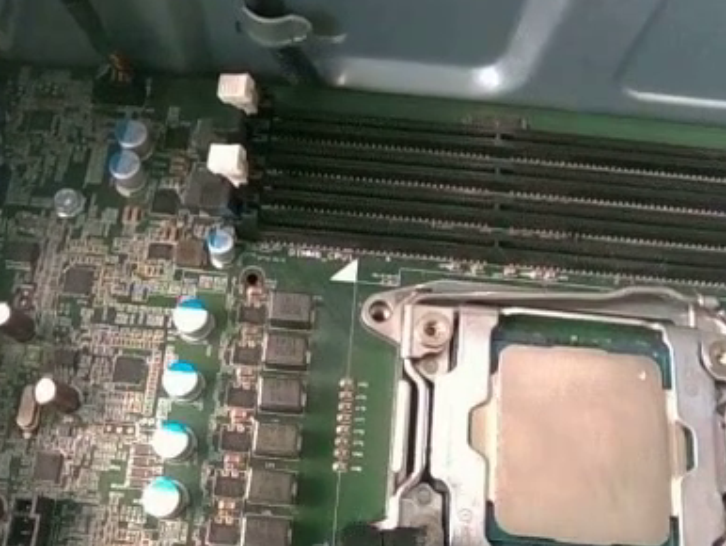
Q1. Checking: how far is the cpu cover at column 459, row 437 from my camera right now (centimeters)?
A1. Its depth is about 16.8 centimeters.

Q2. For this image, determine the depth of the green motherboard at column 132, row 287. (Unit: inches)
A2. I'd say 7.2 inches.

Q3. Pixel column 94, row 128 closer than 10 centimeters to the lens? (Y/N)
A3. N

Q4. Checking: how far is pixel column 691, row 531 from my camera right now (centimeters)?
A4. I'd say 16.4 centimeters.

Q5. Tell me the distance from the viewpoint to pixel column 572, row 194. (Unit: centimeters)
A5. 19.6 centimeters, roughly.

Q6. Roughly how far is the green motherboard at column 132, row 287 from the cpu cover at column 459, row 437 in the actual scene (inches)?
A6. They're about 3.4 inches apart.

